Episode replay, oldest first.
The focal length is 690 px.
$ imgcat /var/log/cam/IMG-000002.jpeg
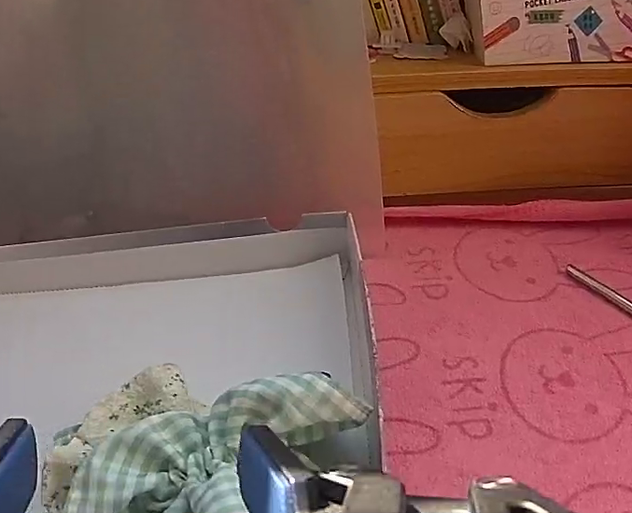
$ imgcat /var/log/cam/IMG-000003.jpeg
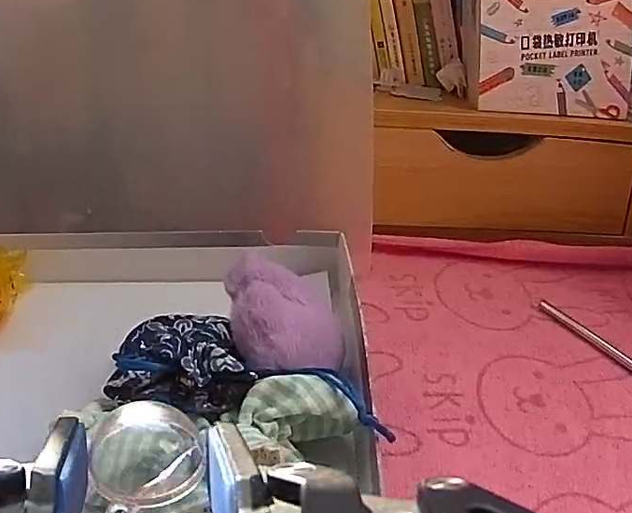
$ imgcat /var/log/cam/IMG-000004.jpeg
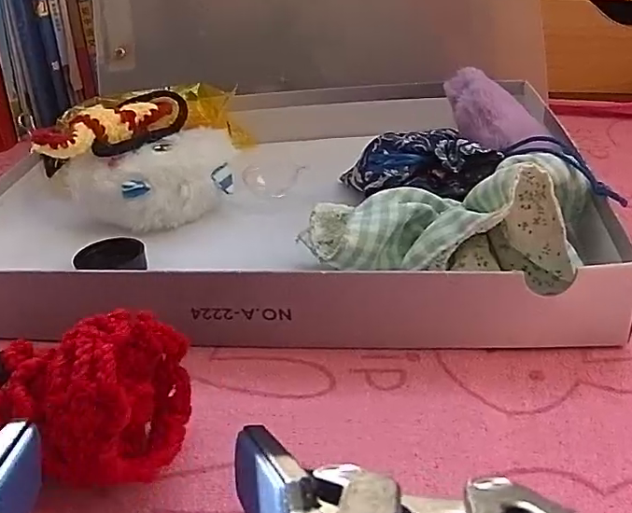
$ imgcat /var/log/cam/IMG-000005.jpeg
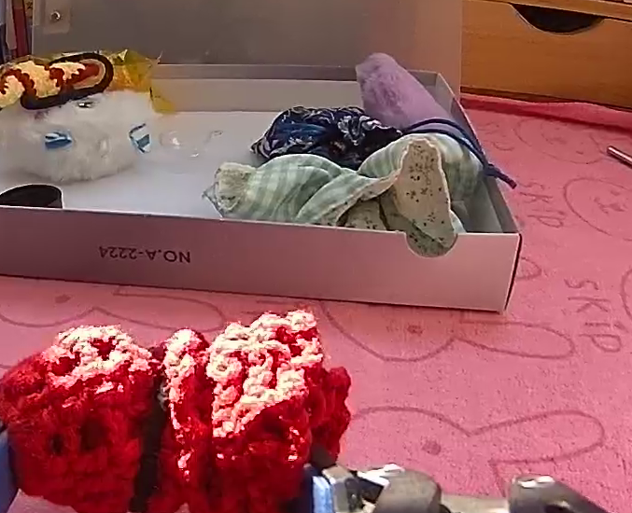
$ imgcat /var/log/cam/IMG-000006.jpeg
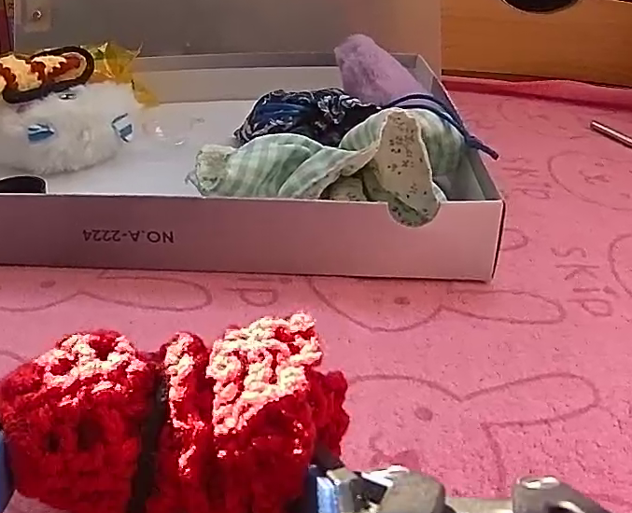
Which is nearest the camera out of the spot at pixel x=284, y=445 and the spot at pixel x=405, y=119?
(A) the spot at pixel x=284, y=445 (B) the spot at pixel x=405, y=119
A
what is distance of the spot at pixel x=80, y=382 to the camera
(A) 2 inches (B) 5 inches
B
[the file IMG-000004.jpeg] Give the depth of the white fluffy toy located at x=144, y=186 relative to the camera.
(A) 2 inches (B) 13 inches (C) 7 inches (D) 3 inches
B
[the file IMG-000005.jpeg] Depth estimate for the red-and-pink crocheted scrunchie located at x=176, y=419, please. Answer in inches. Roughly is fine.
5 inches
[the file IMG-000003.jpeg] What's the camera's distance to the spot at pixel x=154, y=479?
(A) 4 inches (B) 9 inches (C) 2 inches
B
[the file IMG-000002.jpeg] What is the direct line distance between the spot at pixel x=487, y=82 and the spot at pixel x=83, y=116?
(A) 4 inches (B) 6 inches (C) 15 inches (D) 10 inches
D
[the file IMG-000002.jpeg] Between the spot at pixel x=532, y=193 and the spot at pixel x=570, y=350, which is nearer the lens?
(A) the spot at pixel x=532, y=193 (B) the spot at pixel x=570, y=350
B
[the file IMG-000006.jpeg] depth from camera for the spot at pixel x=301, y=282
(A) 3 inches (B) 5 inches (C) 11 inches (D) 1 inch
C
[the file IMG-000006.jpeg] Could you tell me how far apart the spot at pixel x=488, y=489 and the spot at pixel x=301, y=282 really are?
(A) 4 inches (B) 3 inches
A
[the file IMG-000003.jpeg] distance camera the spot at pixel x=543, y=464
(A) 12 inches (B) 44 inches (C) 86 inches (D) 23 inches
A
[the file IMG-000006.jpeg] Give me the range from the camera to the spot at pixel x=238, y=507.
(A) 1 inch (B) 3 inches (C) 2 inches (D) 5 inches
D
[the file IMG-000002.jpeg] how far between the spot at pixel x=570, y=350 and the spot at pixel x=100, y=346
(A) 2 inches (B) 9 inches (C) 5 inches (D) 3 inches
B
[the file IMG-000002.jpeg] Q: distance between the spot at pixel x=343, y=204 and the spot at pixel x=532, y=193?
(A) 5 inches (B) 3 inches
A
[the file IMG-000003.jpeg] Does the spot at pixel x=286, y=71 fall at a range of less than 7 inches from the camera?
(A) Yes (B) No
B
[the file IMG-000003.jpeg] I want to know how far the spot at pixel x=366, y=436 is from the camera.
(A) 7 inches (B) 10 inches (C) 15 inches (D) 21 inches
B
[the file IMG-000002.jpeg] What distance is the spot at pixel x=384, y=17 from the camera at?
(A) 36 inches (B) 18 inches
B
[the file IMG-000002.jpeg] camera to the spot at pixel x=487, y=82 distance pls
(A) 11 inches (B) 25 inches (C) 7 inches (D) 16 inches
D
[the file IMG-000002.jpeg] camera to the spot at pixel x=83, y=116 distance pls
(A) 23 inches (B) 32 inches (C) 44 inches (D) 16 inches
D
